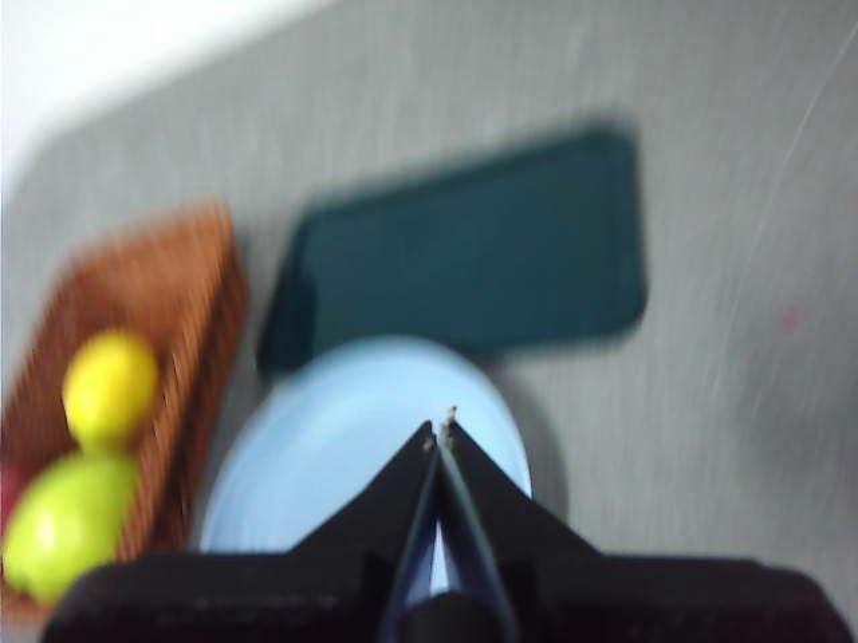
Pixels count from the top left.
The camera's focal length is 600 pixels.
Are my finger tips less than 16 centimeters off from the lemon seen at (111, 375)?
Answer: No.
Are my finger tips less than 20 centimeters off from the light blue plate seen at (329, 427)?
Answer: No.
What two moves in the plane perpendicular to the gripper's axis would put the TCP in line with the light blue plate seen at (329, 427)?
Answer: Left by 6.8 centimeters; down by 12.5 centimeters.
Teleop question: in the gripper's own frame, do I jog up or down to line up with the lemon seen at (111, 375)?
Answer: Down.
